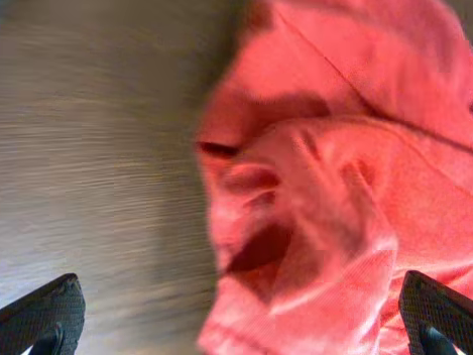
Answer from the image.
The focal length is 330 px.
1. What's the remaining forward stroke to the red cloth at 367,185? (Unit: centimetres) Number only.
4.1
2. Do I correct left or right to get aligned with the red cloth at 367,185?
right
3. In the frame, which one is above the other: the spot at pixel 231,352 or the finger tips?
the finger tips
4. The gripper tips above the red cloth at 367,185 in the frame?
no
